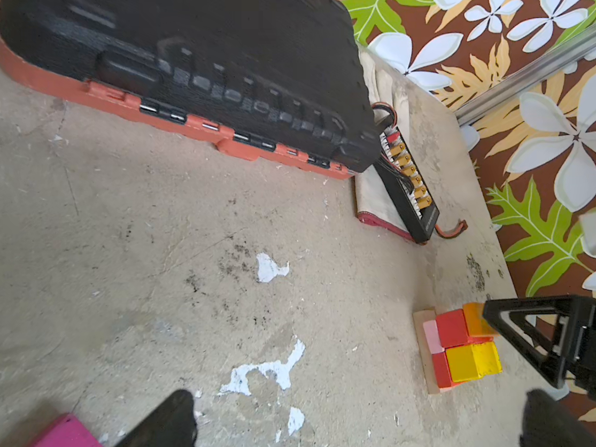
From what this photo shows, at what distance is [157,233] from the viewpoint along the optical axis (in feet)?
0.775

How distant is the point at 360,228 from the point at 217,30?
0.210m

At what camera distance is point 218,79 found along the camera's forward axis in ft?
0.750

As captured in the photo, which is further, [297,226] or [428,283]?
[428,283]

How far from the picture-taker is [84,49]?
0.191 metres

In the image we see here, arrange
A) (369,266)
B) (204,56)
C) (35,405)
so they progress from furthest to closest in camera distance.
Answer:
(369,266)
(204,56)
(35,405)

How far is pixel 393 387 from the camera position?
12.61 inches

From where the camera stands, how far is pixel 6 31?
188 millimetres

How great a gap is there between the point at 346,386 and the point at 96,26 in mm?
267

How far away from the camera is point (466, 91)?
72.2cm

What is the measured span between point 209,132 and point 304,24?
138 millimetres

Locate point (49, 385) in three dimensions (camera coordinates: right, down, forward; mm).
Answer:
(-106, 66, 184)

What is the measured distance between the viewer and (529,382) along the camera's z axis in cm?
51.9

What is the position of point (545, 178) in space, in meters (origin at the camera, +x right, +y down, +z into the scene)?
(0.498, -0.083, 0.648)

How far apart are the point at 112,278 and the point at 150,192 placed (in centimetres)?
5.4

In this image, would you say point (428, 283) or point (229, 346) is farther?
point (428, 283)

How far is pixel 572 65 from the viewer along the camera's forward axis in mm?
629

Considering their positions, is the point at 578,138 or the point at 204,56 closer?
the point at 204,56

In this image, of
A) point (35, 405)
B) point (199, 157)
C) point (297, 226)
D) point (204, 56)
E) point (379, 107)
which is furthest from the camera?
point (379, 107)

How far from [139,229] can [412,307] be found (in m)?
0.277

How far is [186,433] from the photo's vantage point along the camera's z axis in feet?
0.324

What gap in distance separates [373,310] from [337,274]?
0.052 meters

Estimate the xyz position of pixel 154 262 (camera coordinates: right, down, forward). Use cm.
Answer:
(-8.0, 2.1, 22.9)
